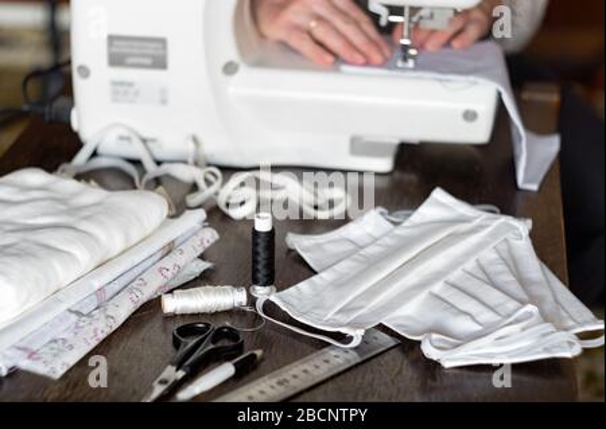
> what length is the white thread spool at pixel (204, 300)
about 5.9 centimetres
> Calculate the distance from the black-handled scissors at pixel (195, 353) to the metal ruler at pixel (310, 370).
about 7.6 centimetres
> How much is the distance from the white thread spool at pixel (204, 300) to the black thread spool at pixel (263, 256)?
about 5.6 centimetres
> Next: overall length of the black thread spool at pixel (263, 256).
about 5.8 centimetres
